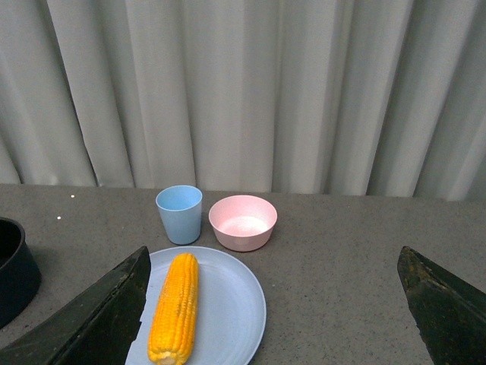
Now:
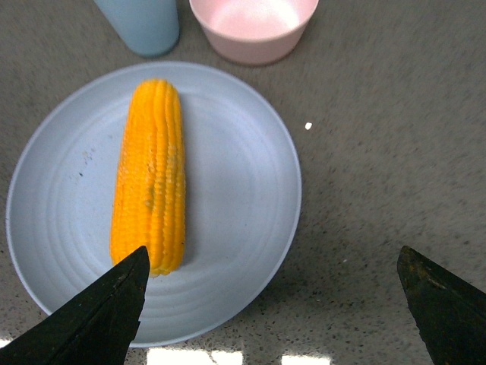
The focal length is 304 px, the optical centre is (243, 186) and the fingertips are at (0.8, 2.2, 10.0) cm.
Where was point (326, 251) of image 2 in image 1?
[285, 361]
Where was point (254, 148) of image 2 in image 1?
[240, 295]
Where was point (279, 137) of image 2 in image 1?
[255, 288]
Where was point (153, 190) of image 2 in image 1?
[180, 305]
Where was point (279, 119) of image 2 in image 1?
[254, 277]
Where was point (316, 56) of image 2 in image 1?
[278, 248]
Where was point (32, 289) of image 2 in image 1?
out of view
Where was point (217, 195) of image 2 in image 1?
[215, 322]
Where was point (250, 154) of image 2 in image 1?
[237, 299]
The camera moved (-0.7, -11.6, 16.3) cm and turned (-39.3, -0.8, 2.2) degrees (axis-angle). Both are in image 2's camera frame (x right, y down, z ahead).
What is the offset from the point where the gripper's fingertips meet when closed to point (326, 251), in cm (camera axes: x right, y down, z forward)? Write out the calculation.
Match in image 1: (285, 361)
Lens distortion: small
Corrected for the turn = (285, 361) rotated by (39.3, 0.8, -2.2) degrees = (286, 134)
Shift in y = 134 - 251 = -117 px
Pixels from centre = 134 - 186 = -52 px
Depth = (focal length · move down - pixels from centre · move ahead) / shift = (304 · (-11.6) - (-52) · 16.3) / (-117) = (-3526.4 - (-847.6)) / (-117) = -2678.8 / (-117) = 22.9 cm
Right of the camera = (x - centre x) · depth / focal length = (326 - 243) · 22.9 / 304 = 6.3 cm
Down from the camera = (y - centre y) · depth / focal length = (251 - 186) · 22.9 / 304 = 4.9 cm
Offset = (right, down, depth) - fingertips = (6.3, 4.9, 22.9) - (0.8, 2.2, 10.0) = (5.5, 2.7, 12.9) cm
If I closed now, would that point be between the fingertips? no
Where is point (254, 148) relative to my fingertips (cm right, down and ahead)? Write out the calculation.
Match in image 1: (240, 295)
Lens distortion: small
Corrected for the turn = (240, 295) rotated by (39.3, 0.8, -2.2) degrees = (244, 78)
Shift in y = 78 - 148 = -70 px
Pixels from centre = 78 - 186 = -108 px
Depth = (focal length · move down - pixels from centre · move ahead) / shift = (304 · (-11.6) - (-108) · 16.3) / (-70) = (-3526.4 - (-1760.4)) / (-70) = -1766 / (-70) = 25.2 cm
Right of the camera = (x - centre x) · depth / focal length = (254 - 243) · 25.2 / 304 = 0.9 cm
Down from the camera = (y - centre y) · depth / focal length = (148 - 186) · 25.2 / 304 = -3.1 cm
Offset = (right, down, depth) - fingertips = (0.9, -3.1, 25.2) - (0.8, 2.2, 10.0) = (0.1, -5.3, 15.2) cm
If I closed now, would that point be between the fingertips? no
